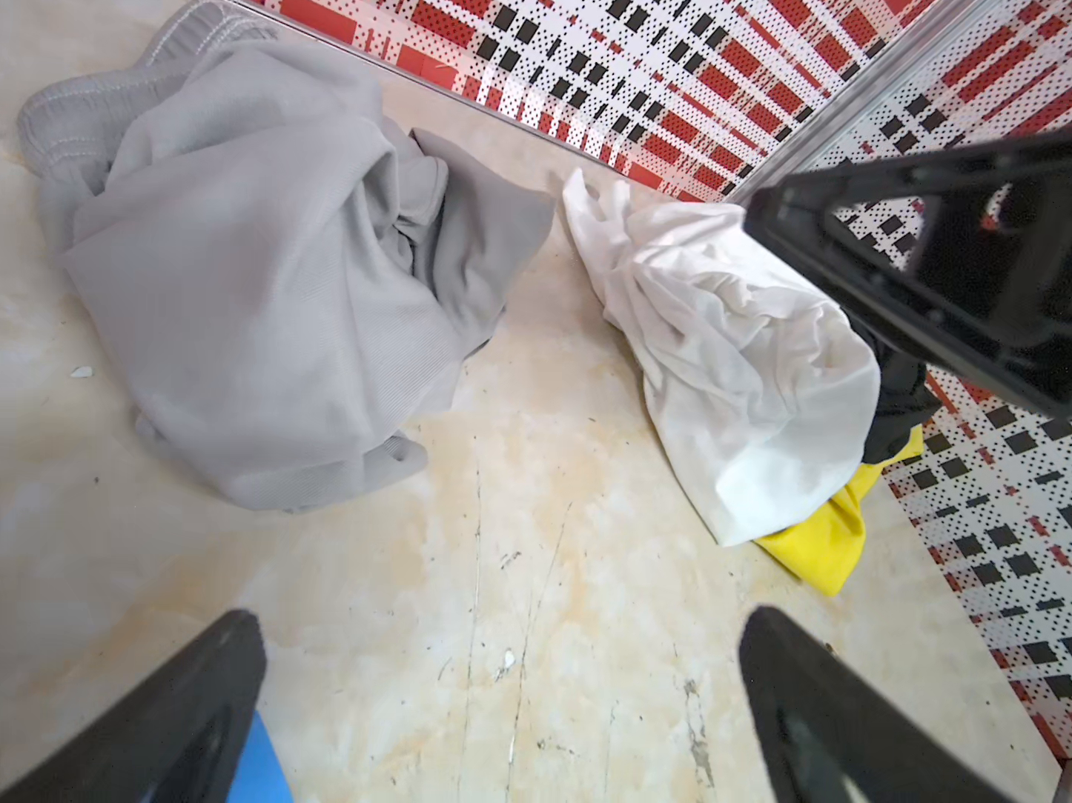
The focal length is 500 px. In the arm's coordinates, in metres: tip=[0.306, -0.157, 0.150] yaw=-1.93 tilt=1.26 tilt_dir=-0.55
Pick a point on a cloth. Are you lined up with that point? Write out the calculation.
Cloth: pixel (272, 275)
Where the gripper would land if it went straight down: (302, 741)
Offset right in the image ~ -0.063 m
Offset up in the image ~ 0.103 m
Image right, in the arm's axes = (cos(yaw), sin(yaw)) = (cos(-1.93), sin(-1.93)) = (-0.352, -0.936)
Image up, in the arm's axes = (-sin(yaw), cos(yaw)) = (0.936, -0.352)
Move = offset right * image right + offset up * image up = -0.063 * (-0.352, -0.936) + 0.103 * (0.936, -0.352) = (0.119, 0.023) m
Goal = tip + move = (0.306, -0.157) + (0.119, 0.023) = (0.425, -0.134) m
Length of the move = sqrt(0.119**2 + 0.023**2) = 0.121 m
Lined up (within 0.02 m)? 0.121 >= 0.02, so no
